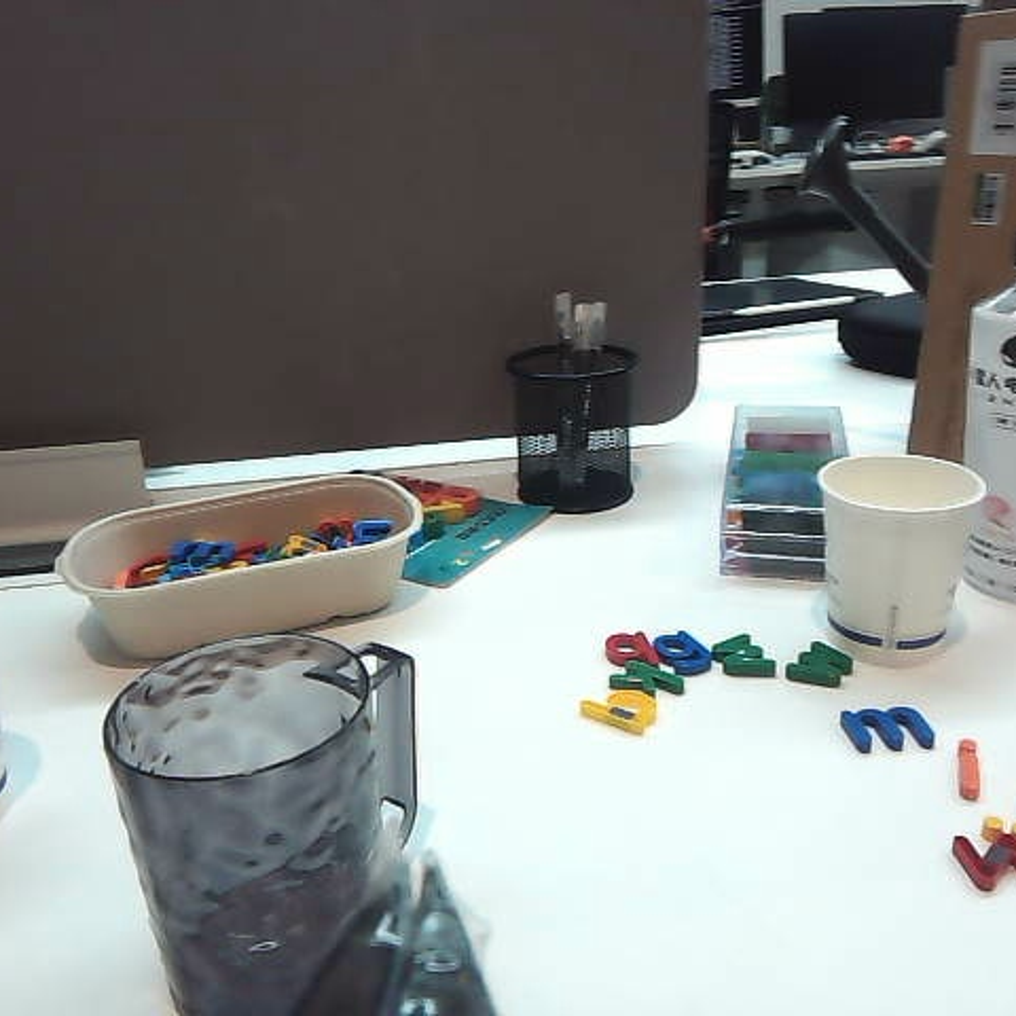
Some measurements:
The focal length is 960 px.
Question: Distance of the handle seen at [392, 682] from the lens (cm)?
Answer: 32.6 cm

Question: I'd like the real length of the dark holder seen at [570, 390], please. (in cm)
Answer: 11.4 cm

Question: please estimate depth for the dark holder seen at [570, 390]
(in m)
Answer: 0.633 m

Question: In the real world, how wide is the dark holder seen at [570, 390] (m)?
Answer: 0.075 m

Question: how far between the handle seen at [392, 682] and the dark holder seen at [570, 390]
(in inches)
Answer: 13.6 in

